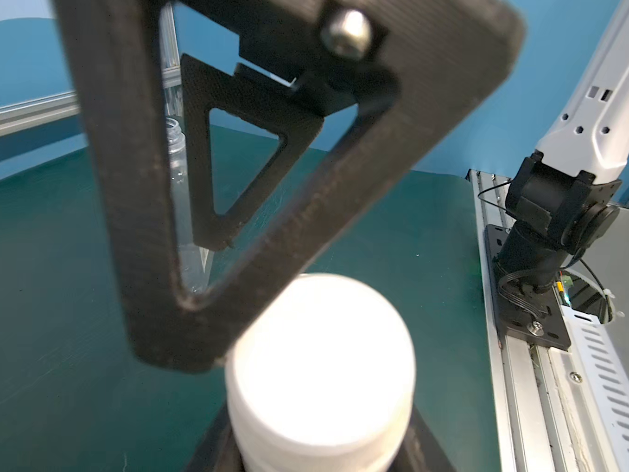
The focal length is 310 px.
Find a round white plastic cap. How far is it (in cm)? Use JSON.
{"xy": [320, 364], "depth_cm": 6.2}
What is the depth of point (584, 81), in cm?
28.8
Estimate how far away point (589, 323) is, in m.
0.348
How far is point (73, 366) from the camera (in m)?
0.253
